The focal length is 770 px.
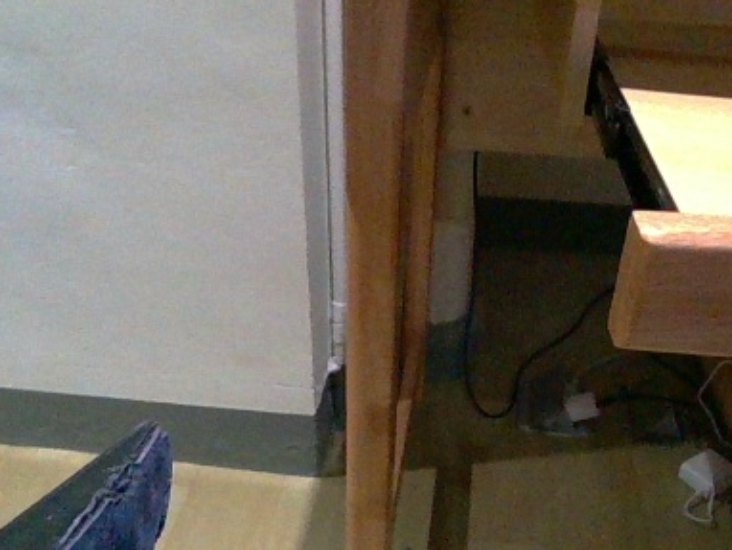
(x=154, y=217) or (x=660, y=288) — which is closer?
(x=660, y=288)

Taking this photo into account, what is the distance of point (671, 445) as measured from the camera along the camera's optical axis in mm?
1110

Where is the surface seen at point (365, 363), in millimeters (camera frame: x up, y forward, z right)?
(-68, 587, 0)

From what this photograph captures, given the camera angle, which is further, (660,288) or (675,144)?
(675,144)

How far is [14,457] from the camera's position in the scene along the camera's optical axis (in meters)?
1.082

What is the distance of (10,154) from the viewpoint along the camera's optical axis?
0.857m

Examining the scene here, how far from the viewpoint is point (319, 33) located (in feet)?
2.522

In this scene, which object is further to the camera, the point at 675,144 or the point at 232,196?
the point at 232,196

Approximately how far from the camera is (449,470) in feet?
3.502

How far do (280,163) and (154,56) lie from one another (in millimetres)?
163

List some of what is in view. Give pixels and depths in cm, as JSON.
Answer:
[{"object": "plug", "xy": [708, 476], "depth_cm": 103.1}, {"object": "desk leg", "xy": [376, 307], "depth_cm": 55.8}]

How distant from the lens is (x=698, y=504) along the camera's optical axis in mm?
1005

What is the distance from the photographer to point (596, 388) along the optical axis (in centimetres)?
122.5

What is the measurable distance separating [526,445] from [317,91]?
61.1cm

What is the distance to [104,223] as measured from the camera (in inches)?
34.92

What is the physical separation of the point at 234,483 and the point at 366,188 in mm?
660

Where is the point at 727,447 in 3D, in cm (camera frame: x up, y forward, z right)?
(-25.3, 108.6, 53.0)

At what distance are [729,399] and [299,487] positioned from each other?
0.633 metres
